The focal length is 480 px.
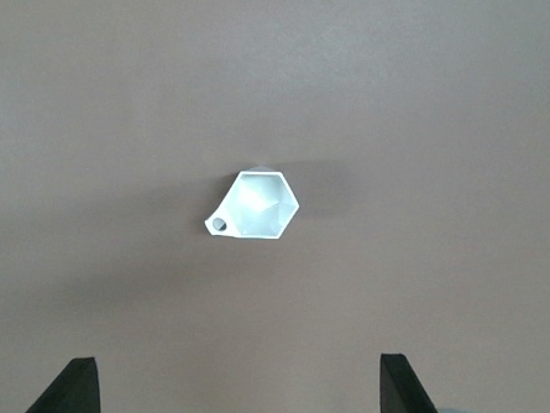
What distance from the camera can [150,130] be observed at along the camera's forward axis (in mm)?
611

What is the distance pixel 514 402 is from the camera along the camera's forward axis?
0.703 m

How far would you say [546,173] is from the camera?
63.0 centimetres

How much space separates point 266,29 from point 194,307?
0.381 metres

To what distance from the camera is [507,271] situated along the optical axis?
65.9 cm

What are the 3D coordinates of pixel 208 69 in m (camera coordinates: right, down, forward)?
(-0.084, -0.172, 0.595)

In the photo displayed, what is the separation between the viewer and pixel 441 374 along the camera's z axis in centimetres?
69.2

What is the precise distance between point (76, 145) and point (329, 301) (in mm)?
396

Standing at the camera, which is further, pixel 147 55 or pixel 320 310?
pixel 320 310

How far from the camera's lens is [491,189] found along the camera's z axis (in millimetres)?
634

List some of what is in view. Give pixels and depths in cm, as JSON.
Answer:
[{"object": "cup", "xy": [257, 207], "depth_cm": 58.4}]

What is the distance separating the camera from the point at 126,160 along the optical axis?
0.619 m

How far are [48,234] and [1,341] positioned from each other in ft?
0.575

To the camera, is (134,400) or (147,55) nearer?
(147,55)

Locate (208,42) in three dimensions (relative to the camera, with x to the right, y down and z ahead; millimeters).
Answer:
(-83, -204, 588)

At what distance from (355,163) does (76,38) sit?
1.269ft

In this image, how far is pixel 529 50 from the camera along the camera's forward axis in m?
0.595
